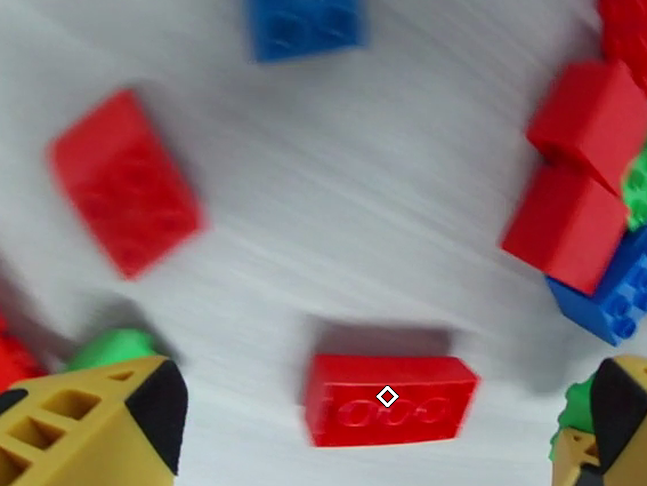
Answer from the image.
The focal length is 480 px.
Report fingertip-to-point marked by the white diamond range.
0.079 meters
